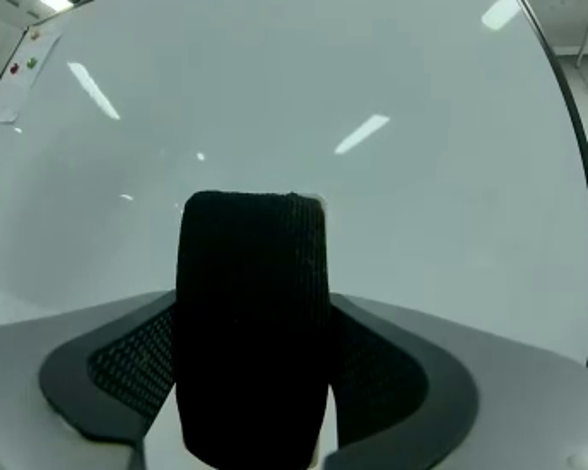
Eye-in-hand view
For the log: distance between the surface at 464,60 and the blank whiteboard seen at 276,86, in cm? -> 22.3
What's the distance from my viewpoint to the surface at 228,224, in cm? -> 8.7
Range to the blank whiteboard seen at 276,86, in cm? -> 24.8
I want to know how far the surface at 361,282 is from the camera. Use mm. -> 232
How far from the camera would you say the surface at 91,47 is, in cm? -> 28.0
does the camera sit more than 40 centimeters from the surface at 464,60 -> nope
